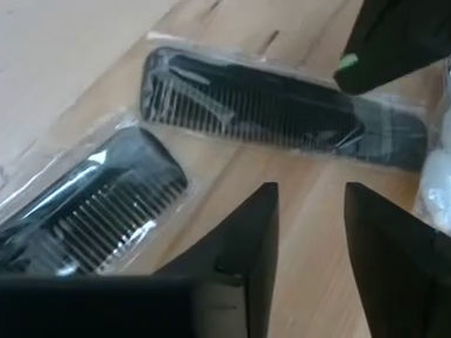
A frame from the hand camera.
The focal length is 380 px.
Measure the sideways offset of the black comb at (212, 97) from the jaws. From here, 3.7 cm to the left.
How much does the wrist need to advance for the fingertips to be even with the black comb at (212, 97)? Something like 4.4 cm.
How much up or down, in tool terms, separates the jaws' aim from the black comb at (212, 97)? Jog 1.8 cm up.
